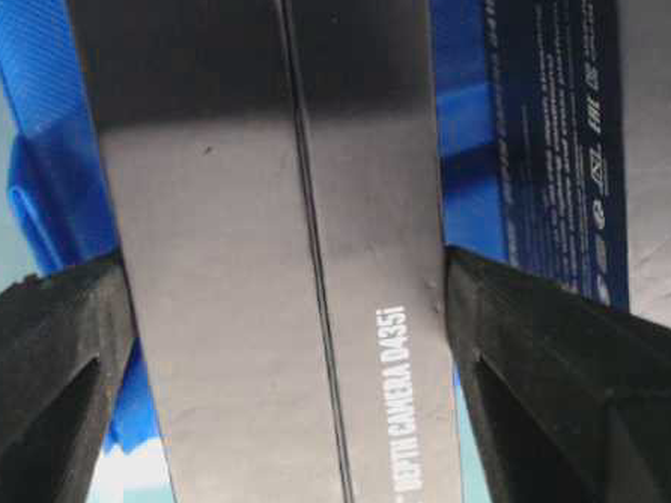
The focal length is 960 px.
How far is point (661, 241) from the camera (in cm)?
15.3
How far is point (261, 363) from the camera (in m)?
0.16
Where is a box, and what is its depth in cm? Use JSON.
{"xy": [253, 29], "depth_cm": 12.8}
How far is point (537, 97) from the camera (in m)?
0.19
